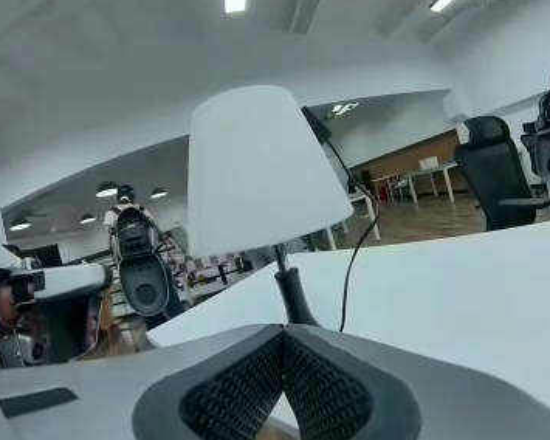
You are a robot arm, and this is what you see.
1. Measure the straight-line distance from the spot at x=161, y=30 to the spot at x=192, y=3. In feet, please.
Approx. 2.0 feet.
2. the depth at the spot at x=431, y=75 (feet)?
Approx. 10.9 feet.
3. Which is closer to the camera if you compare the spot at x=453, y=84 and the spot at x=161, y=30?
The spot at x=161, y=30.
4. Can you tell me which is farther away, the spot at x=126, y=53 or the spot at x=192, y=3?
The spot at x=126, y=53.
5. From the camera's point of view, is the spot at x=465, y=84 or the spot at x=434, y=103 farther away?
The spot at x=434, y=103.
6. Taking depth into account, what's the distance between the spot at x=126, y=53 and the spot at x=434, y=103 (feet)?
Approx. 18.4 feet.
7. What's the as-the-crow-flies distance from the spot at x=465, y=84 to the spot at x=431, y=75 (feet)?
Approx. 2.1 feet.
